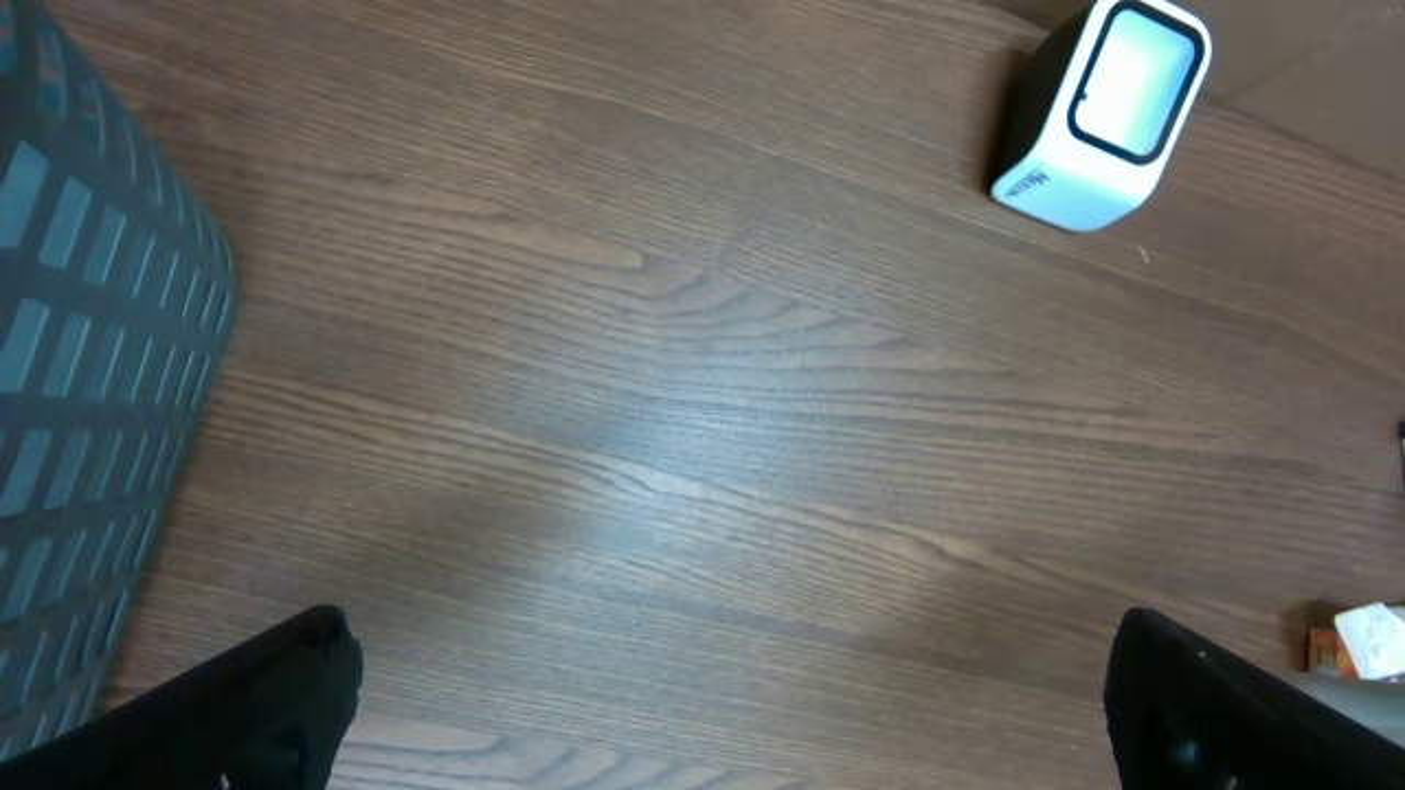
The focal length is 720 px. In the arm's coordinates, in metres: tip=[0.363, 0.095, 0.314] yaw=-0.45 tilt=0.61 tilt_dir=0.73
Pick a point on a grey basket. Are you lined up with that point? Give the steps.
Grey basket: pixel (119, 303)
Spot straight below the gripper: (559, 511)
Error right in the image ≈ -0.156 m
Error up in the image ≈ 0.077 m
Image right, in the arm's axes = (cos(yaw), sin(yaw)) = (cos(-0.45), sin(-0.45)) = (0.900, -0.435)
Image up, in the arm's axes = (-sin(yaw), cos(yaw)) = (0.435, 0.900)
Move = error right * image right + error up * image up = -0.156 * (0.900, -0.435) + 0.077 * (0.435, 0.900) = (-0.107, 0.137) m
Target = tip + move = (0.363, 0.095) + (-0.107, 0.137) = (0.256, 0.232) m
Length of the move = sqrt((-0.107)^2 + 0.137^2) = 0.174 m
Lined up (within 0.02 m)? 0.174 >= 0.02, so no
